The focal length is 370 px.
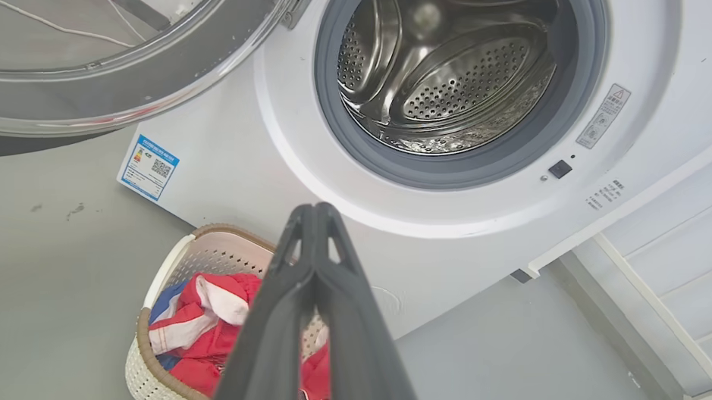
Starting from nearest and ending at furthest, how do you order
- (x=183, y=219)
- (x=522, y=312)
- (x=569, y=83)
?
1. (x=569, y=83)
2. (x=183, y=219)
3. (x=522, y=312)

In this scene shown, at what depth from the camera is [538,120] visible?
1.658 ft

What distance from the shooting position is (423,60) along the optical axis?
0.819 m

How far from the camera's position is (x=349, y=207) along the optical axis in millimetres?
586

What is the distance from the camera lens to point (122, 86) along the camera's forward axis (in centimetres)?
27.8

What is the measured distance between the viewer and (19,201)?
50.3 centimetres

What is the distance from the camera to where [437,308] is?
27.35 inches

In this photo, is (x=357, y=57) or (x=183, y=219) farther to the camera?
(x=357, y=57)

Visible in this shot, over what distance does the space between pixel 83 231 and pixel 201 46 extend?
0.413 meters

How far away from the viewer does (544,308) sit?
1.420m

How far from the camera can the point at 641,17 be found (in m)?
0.405

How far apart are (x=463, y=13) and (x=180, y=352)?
0.787 meters

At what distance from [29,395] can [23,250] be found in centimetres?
19.3

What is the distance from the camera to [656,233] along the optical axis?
5.698 ft

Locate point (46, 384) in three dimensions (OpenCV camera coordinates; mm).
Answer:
(-361, 217, 402)

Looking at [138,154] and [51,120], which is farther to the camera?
[138,154]

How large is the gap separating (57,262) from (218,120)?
0.303 meters

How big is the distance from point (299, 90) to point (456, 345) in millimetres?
764

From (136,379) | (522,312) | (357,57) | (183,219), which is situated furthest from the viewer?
(522,312)

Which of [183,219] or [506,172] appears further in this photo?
[183,219]

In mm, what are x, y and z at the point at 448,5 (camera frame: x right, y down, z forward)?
(187, -397, 753)

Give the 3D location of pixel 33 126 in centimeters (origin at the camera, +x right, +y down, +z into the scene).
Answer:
(-20.3, -4.6, 21.4)

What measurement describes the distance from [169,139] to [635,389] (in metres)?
1.849
